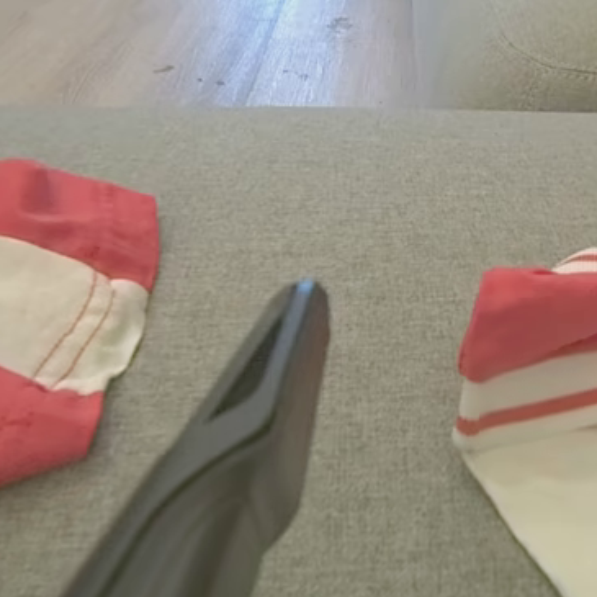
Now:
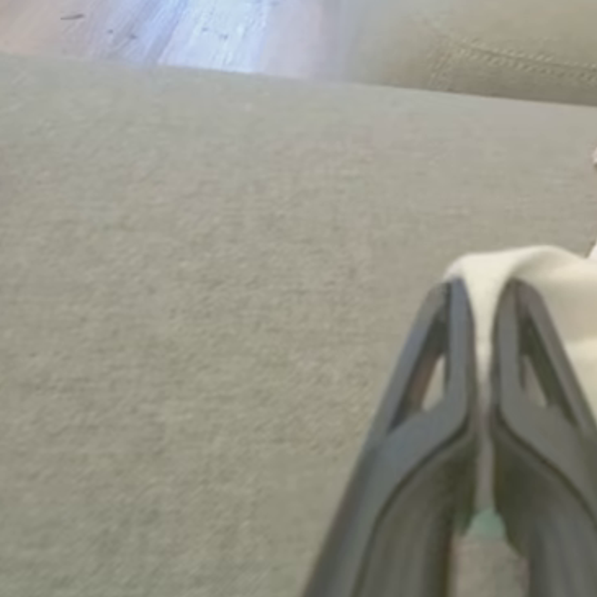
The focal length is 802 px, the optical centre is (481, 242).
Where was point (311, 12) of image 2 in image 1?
[384, 45]
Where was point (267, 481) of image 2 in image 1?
[458, 469]
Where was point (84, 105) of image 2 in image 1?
[230, 148]
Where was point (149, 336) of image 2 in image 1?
[332, 348]
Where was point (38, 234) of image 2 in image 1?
[218, 265]
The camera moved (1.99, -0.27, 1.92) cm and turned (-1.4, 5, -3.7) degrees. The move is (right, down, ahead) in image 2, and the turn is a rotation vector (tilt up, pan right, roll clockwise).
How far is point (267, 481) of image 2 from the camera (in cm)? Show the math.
Match in image 1: (458, 469)
Lens distortion: small
Without the rotation = (458, 469) rotated by (1.4, -5, 3.7) degrees = (374, 445)
Disparity in x = 374 − 267 = 107 px
Pixels from centre = 374 − 481 = -107 px
Depth = (focal length × move right − pixels from centre × move ahead) ÷ disparity = (802 × 1.99 − (-107) × 1.92) ÷ 107 = (1595.98 − (-205.44)) ÷ 107 = 1801.42 ÷ 107 = 16.8 cm
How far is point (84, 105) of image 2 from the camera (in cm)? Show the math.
Match in image 1: (230, 148)
Lens distortion: small
Without the rotation = (230, 148) rotated by (1.4, -5, 3.7) degrees = (157, 106)
Disparity in x = 157 − 84 = 73 px
Pixels from centre = 157 − 481 = -324 px
Depth = (focal length × move right − pixels from centre × move ahead) ÷ disparity = (802 × 1.99 − (-324) × 1.92) ÷ 73 = (1595.98 − (-622.08)) ÷ 73 = 2218.06 ÷ 73 = 30.4 cm
